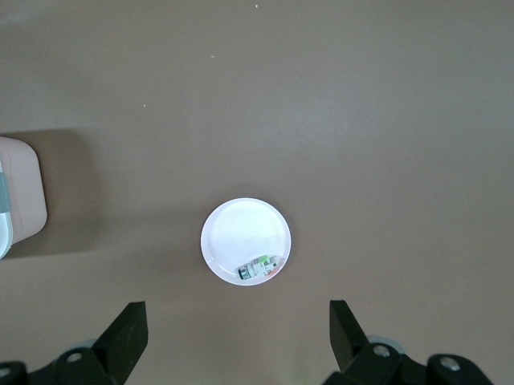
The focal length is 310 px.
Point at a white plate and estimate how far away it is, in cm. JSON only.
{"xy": [245, 228], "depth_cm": 64.4}
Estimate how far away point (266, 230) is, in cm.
64.5
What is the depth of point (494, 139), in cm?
63.0
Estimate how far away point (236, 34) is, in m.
0.60
